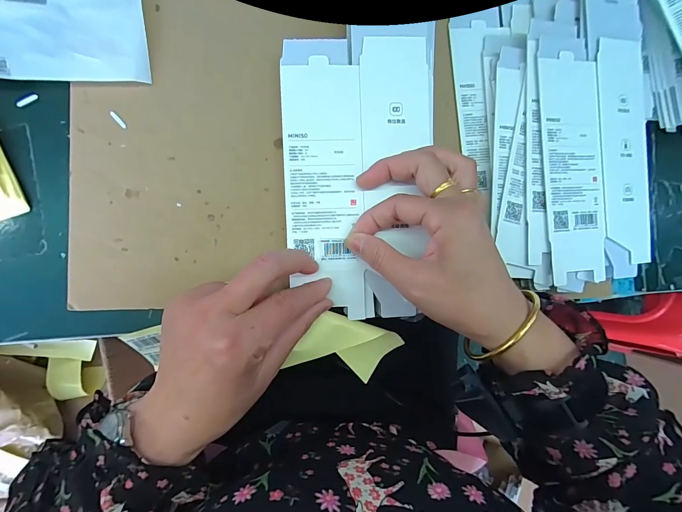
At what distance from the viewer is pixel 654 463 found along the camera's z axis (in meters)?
0.227

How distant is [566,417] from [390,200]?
0.632 feet

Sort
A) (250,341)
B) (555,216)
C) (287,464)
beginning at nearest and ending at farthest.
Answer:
(250,341), (287,464), (555,216)

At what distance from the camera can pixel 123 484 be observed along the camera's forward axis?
202mm

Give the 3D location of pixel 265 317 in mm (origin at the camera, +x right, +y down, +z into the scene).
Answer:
(-46, 38, 202)

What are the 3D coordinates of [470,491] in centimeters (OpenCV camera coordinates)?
(7.6, 13.9, 19.3)

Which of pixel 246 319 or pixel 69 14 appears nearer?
pixel 246 319

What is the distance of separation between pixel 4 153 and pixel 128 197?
88 millimetres

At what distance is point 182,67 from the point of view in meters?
0.269

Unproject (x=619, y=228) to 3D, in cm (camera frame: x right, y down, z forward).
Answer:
(26.6, -2.7, 31.4)

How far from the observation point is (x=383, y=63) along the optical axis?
266 mm

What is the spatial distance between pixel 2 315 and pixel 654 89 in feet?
2.123

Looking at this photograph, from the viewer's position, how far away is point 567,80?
30.2 cm

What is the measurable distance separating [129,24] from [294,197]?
7.18 inches

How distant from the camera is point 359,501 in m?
0.184

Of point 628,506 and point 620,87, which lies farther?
point 620,87

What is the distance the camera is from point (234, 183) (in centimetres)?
27.8

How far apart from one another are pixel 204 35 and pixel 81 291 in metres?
0.229

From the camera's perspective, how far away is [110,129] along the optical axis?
25.9 centimetres

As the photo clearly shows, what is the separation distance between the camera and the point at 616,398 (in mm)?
224

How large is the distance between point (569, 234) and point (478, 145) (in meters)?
0.118

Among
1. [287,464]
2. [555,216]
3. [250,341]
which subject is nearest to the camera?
[250,341]
